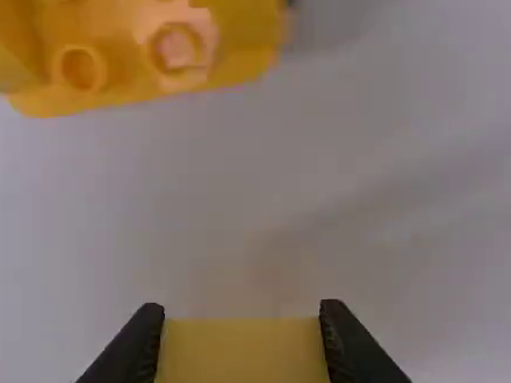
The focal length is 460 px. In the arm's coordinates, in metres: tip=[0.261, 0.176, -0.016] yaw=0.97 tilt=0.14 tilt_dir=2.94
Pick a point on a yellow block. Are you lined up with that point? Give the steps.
Yellow block: at (242, 376)
Going straight down, the gripper lands at: (248, 327)
Offset right in the image: about 0.000 m
Offset up in the image: about 0.000 m
Image right, in the arm's axes = (cos(yaw), sin(yaw)) = (cos(0.97), sin(0.97)) = (0.565, 0.825)
Image up, in the arm's axes = (-sin(yaw), cos(yaw)) = (-0.825, 0.565)
Move = offset right * image right + offset up * image up = 0.000 * (0.565, 0.825) + 0.000 * (-0.825, 0.565) = (0.000, 0.000) m
New position = tip + move = (0.261, 0.176) + (0.000, 0.000) = (0.261, 0.176) m
Length of the move = sqrt(0.000^2 + 0.000^2) = 0.000 m
Lined up (within 0.02 m)? 0.000 < 0.02, so yes
